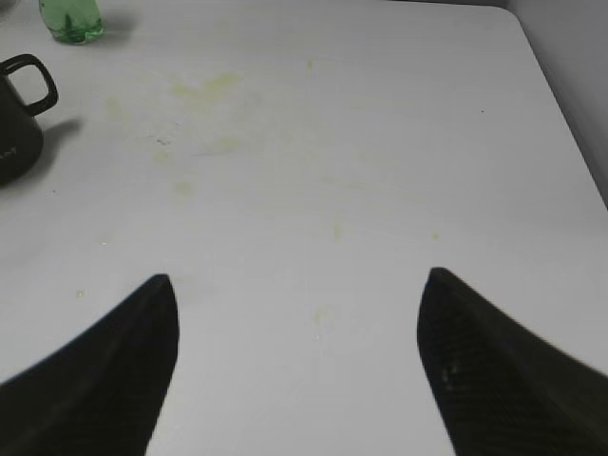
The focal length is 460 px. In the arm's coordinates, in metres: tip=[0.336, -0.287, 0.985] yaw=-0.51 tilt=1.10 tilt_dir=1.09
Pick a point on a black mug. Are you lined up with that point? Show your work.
Black mug: pixel (20, 128)
Spot straight below the gripper: below the picture
Gap right in the picture ≈ -0.233 m
Gap up in the picture ≈ 0.245 m
Picture right, in the arm's axes = (cos(yaw), sin(yaw)) = (cos(-0.51), sin(-0.51)) = (0.873, -0.488)
Picture up, in the arm's axes = (-sin(yaw), cos(yaw)) = (0.488, 0.873)
Move = gap right × picture right + gap up × picture up = -0.233 × (0.873, -0.488) + 0.245 × (0.488, 0.873) = (-0.084, 0.328) m
New position = tip + move = (0.336, -0.287) + (-0.084, 0.328) = (0.252, 0.041) m
Length of the move = √((-0.084)² + 0.328²) = 0.339 m
Lined up (within 0.02 m)? 0.339 ≥ 0.02, so no
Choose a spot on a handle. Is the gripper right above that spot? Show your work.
Handle: pixel (22, 61)
Spot straight below the gripper: below the picture
Gap right in the picture ≈ -0.229 m
Gap up in the picture ≈ 0.288 m
Picture right, in the arm's axes = (cos(yaw), sin(yaw)) = (cos(-0.51), sin(-0.51)) = (0.873, -0.488)
Picture up, in the arm's axes = (-sin(yaw), cos(yaw)) = (0.488, 0.873)
Move = gap right × picture right + gap up × picture up = -0.229 × (0.873, -0.488) + 0.288 × (0.488, 0.873) = (-0.059, 0.363) m
New position = tip + move = (0.336, -0.287) + (-0.059, 0.363) = (0.277, 0.076) m
Length of the move = √((-0.059)² + 0.363²) = 0.368 m
Lined up (within 0.02 m)? 0.368 ≥ 0.02, so no
